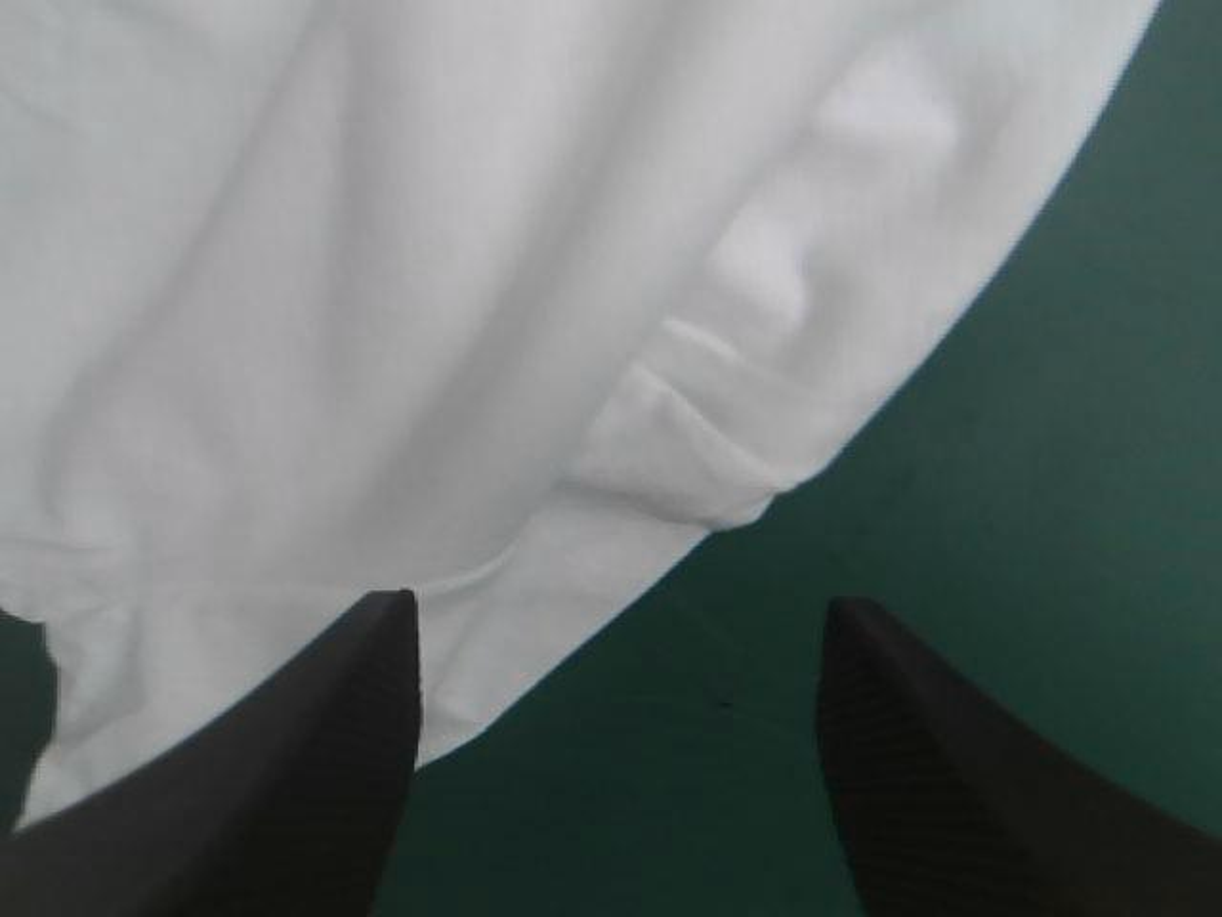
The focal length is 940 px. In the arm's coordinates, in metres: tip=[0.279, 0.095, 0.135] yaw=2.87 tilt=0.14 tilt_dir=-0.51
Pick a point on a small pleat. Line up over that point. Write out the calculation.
Small pleat: at (697, 449)
Where the gripper would land: (655, 503)
Error right in the image ≈ 0.007 m
Error up in the image ≈ 0.013 m
Image right, in the arm's axes = (cos(yaw), sin(yaw)) = (cos(2.87), sin(2.87)) = (-0.963, 0.268)
Image up, in the arm's axes = (-sin(yaw), cos(yaw)) = (-0.268, -0.963)
Move = error right × image right + error up × image up = 0.007 × (-0.963, 0.268) + 0.013 × (-0.268, -0.963) = (-0.010, -0.011) m
New position = tip + move = (0.279, 0.095) + (-0.010, -0.011) = (0.269, 0.084) m
Distance to move = √((-0.010)² + (-0.011)²) = 0.015 m
Lined up to begin with (within 0.02 m)? 0.015 < 0.02, so yes
